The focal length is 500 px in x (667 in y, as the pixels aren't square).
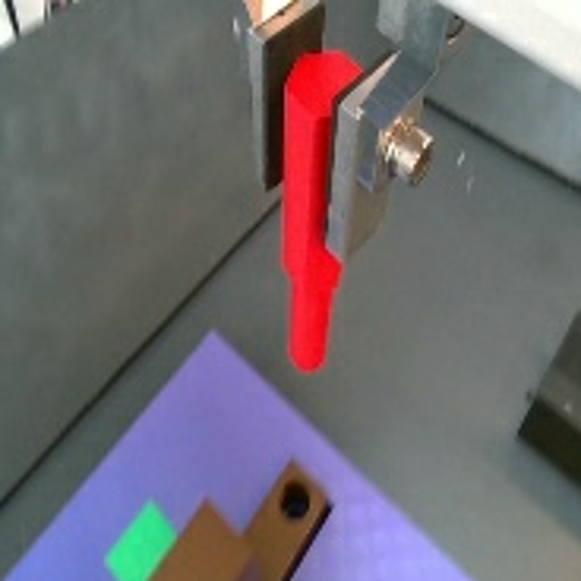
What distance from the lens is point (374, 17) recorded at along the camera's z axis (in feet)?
1.897

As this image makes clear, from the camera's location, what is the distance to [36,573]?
291mm

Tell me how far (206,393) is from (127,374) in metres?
0.109

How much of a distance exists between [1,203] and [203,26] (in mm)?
216

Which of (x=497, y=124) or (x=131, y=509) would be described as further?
(x=497, y=124)

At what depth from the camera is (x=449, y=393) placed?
404 mm

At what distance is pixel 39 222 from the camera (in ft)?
1.256

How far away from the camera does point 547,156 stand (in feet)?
1.700

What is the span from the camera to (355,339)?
0.433 metres

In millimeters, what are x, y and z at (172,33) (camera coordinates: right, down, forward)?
(-107, -175, 447)

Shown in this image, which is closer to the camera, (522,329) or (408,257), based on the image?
(522,329)

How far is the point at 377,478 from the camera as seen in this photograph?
371mm

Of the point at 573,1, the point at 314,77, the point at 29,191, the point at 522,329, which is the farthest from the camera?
the point at 522,329

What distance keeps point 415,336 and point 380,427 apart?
7.5cm

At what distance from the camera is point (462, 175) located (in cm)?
52.8

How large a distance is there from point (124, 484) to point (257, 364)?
140 millimetres

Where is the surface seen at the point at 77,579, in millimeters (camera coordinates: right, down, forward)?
(-127, 129, 289)

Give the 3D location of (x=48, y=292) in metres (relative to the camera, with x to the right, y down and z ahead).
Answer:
(-0.190, 0.001, 0.386)

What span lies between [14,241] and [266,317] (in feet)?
0.685

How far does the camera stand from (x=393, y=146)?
4.39 inches

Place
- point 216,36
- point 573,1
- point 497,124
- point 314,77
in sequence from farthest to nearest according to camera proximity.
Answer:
1. point 497,124
2. point 216,36
3. point 314,77
4. point 573,1

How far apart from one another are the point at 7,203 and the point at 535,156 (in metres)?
0.501

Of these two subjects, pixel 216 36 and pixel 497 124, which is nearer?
pixel 216 36
